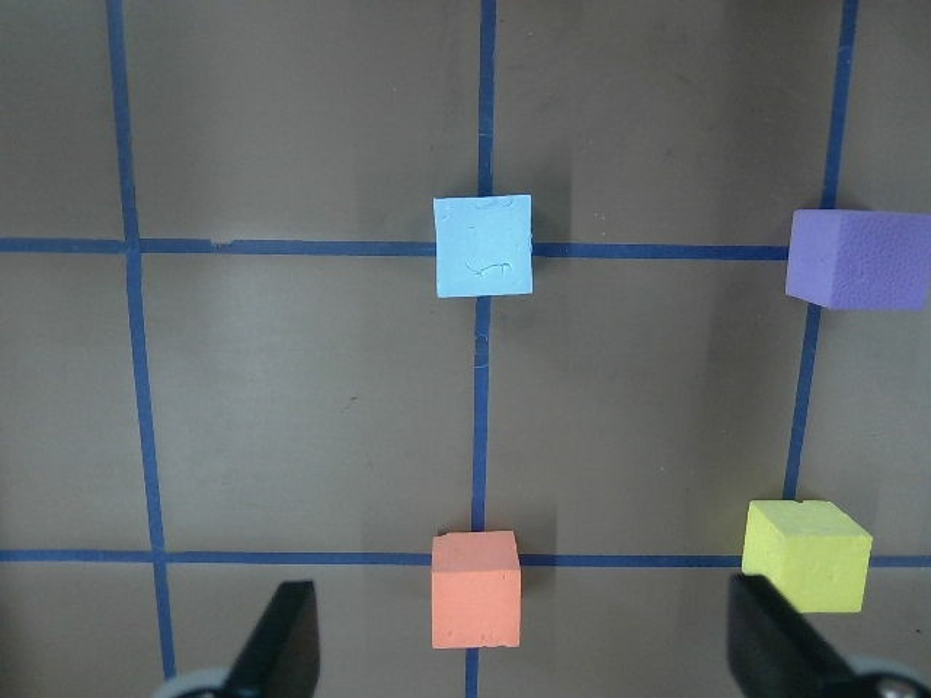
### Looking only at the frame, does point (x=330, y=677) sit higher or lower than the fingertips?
lower

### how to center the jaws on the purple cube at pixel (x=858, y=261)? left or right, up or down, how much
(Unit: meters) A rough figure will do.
right: 0.23 metres, then up: 0.08 metres

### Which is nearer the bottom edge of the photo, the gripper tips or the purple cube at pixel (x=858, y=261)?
the gripper tips

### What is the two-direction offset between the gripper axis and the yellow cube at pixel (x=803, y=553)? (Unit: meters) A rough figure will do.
right: 0.22 metres, then down: 0.12 metres

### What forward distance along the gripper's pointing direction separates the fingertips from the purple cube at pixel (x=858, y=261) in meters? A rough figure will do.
approx. 0.27 metres

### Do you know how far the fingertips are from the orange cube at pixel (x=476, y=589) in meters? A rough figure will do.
approx. 0.32 metres

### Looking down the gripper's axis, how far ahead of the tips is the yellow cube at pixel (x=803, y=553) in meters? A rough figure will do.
approx. 0.29 metres

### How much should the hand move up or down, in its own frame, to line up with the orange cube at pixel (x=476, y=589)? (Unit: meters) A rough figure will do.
down: 0.14 metres

